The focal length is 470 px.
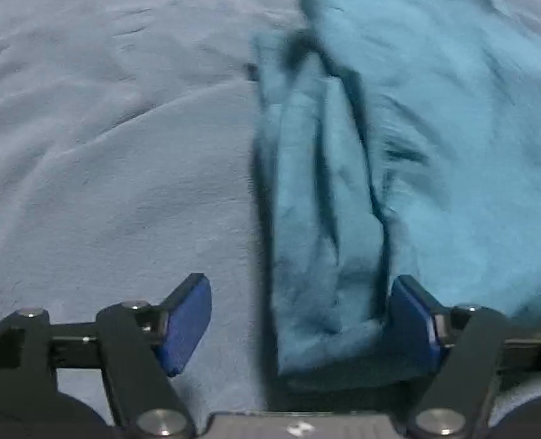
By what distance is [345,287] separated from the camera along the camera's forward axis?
0.197 metres

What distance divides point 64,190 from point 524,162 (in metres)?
0.281

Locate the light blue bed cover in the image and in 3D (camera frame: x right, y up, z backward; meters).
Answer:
(36, 129), at (-0.174, 0.062, -0.314)

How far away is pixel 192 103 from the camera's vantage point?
0.339 meters

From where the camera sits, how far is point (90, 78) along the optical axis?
1.243ft

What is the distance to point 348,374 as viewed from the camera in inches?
6.71

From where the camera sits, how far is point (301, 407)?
0.201m

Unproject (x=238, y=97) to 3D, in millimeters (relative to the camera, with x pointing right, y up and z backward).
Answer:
(-25, 93, -351)

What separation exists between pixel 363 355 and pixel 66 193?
0.208 meters

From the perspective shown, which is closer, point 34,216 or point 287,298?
point 287,298

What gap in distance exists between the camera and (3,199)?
0.865 feet

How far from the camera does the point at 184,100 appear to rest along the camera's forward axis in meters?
0.342

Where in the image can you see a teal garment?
[447, 142]

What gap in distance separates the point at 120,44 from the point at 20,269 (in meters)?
0.288

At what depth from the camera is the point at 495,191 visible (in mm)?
232

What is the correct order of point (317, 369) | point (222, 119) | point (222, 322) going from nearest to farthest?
point (317, 369) → point (222, 322) → point (222, 119)

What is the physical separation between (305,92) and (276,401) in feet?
0.630

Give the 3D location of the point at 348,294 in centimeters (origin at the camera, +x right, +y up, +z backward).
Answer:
(3.2, -3.2, -19.6)

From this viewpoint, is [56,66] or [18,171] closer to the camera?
[18,171]
